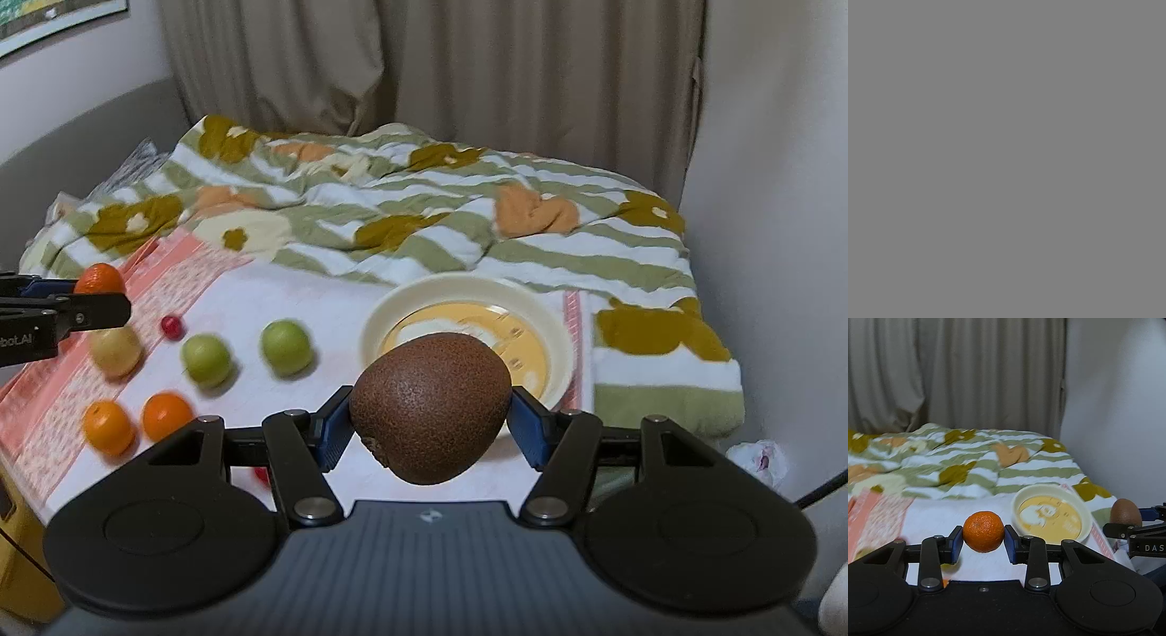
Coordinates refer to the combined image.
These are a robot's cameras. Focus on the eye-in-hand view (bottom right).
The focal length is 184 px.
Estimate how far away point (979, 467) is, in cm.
86.8
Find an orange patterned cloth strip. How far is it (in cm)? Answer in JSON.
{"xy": [862, 521], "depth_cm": 39.4}
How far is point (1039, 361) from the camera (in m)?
1.122
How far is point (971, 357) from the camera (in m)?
1.095
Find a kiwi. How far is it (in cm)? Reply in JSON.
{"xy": [1126, 511], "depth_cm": 17.8}
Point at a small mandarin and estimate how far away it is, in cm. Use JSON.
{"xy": [983, 531], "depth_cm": 13.6}
